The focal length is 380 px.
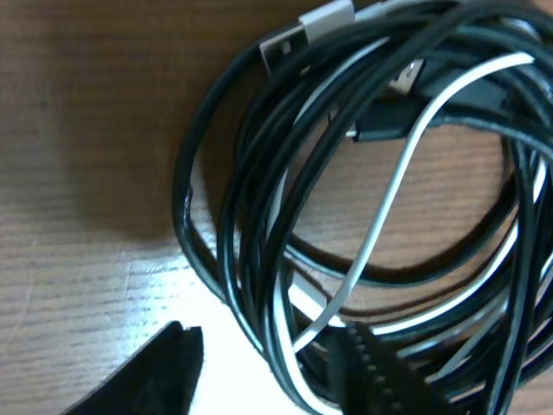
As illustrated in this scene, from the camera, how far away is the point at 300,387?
111mm

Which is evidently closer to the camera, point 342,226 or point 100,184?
point 100,184

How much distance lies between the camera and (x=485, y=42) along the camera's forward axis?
99 mm

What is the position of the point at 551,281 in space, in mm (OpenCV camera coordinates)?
(99, 27, 138)

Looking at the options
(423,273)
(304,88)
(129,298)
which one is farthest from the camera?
(423,273)

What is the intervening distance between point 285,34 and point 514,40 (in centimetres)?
5.9

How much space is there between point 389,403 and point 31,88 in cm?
10.9

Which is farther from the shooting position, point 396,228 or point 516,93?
point 396,228

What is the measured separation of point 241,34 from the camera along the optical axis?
104 mm

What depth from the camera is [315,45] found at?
0.308ft

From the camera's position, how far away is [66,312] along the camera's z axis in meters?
0.116

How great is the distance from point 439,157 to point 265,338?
82mm

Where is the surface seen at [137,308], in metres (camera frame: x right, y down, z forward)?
(-0.045, 0.033, 0.121)

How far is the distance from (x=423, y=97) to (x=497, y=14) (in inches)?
1.01

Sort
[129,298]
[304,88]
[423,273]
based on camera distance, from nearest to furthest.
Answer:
[304,88] → [129,298] → [423,273]

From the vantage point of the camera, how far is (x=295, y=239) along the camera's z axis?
0.126 m

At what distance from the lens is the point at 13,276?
0.357ft

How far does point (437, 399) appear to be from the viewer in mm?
62

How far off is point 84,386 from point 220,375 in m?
0.046

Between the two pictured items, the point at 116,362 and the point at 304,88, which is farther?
the point at 116,362

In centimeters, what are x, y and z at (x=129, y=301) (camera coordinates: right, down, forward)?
(-4.7, 3.0, 11.9)

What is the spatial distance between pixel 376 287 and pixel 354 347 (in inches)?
2.27

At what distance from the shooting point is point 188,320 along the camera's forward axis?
12.6 cm
